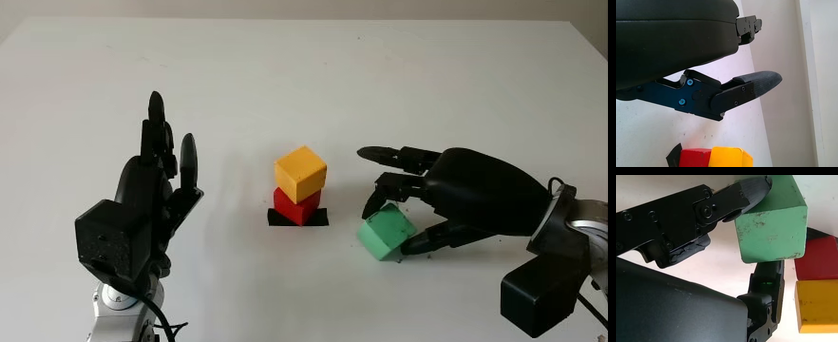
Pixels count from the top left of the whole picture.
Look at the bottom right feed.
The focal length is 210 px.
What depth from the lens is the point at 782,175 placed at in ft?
0.52

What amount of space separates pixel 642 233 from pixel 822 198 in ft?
0.54

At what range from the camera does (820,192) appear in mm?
180

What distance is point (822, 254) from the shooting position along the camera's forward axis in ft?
0.74

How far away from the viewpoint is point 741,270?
322 mm

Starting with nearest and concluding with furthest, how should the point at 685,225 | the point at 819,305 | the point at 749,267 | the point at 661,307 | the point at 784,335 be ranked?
the point at 661,307, the point at 685,225, the point at 819,305, the point at 749,267, the point at 784,335

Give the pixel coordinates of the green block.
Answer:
(773, 225)

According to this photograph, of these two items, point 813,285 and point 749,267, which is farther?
point 749,267

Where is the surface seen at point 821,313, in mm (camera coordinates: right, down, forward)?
(91, 52, 205)

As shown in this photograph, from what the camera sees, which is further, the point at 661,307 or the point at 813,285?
the point at 813,285

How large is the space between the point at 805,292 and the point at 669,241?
6.77 inches

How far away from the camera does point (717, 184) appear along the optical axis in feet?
0.58

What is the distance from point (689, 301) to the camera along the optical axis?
69mm

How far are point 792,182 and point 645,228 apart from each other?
0.351ft

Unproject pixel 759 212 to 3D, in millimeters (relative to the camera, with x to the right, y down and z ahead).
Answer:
(19, -27, 126)

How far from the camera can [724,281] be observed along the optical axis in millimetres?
367

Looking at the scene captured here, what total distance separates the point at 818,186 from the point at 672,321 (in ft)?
0.54

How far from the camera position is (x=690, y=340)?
0.07 metres
